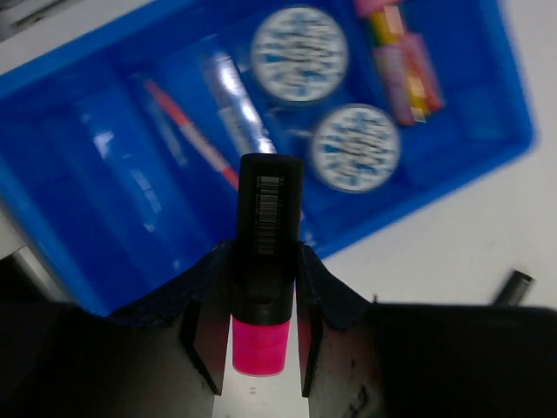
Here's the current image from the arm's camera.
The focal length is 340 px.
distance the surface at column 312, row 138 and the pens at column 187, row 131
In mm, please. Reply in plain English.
As the crow flies, the surface at column 312, row 138 to the pens at column 187, row 131 is 110 mm.

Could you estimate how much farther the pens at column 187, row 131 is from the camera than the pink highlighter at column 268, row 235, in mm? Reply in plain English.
Relative to the camera, the pens at column 187, row 131 is deeper than the pink highlighter at column 268, row 235 by 150 mm.

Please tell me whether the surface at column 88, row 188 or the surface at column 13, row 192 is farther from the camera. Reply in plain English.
For the surface at column 88, row 188 versus the surface at column 13, row 192, the deeper object is the surface at column 88, row 188.

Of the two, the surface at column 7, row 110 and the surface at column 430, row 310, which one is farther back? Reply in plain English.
Between the surface at column 7, row 110 and the surface at column 430, row 310, the greater distance from the camera belongs to the surface at column 7, row 110.

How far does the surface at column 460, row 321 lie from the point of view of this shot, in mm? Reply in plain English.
The range from the camera to the surface at column 460, row 321 is 33 mm.

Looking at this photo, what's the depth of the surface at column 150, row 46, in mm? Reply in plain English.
From the viewpoint of this photo, the surface at column 150, row 46 is 237 mm away.

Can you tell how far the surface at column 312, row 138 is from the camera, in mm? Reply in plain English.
The surface at column 312, row 138 sits 245 mm from the camera.

